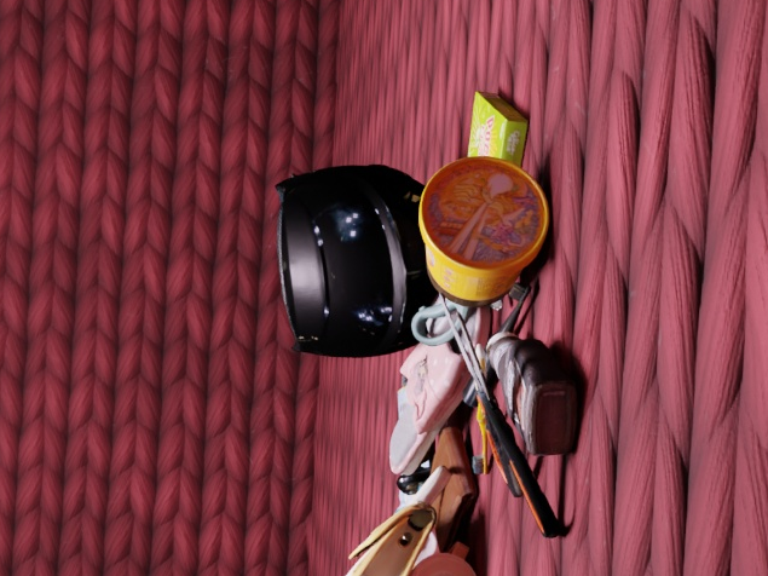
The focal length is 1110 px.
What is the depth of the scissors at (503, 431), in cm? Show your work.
Opposite edges: (442, 303), (554, 538)
Actual span across the view ≈ 22.2 cm
Span in pixels = √((554 − 442)² + (538 − 303)²) = 260 px
Depth = focal length × actual span ÷ span in pixels = 1110 × 22.2 ÷ 260 = 94.8 cm
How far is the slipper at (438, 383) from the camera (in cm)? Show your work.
Opposite edges: (479, 310), (412, 471)
Actual span across the view ≈ 20.5 cm
Span in pixels = √((479 − 412)² + (471 − 310)²) = 174 px
Depth = focal length × actual span ÷ span in pixels = 1110 × 20.5 ÷ 174 = 130.8 cm
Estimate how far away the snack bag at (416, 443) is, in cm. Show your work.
Opposite edges: (407, 384), (408, 503)
Actual span across the view ≈ 16.2 cm
Span in pixels = √((408 − 407)² + (503 − 384)²) = 119 px
Depth = focal length × actual span ÷ span in pixels = 1110 × 16.2 ÷ 119 = 151.1 cm
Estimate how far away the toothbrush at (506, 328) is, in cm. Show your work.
Opposite edges: (535, 282), (464, 400)
Actual span across the view ≈ 13.9 cm
Span in pixels = √((535 − 464)² + (400 − 282)²) = 138 px
Depth = focal length × actual span ÷ span in pixels = 1110 × 13.9 ÷ 138 = 111.8 cm
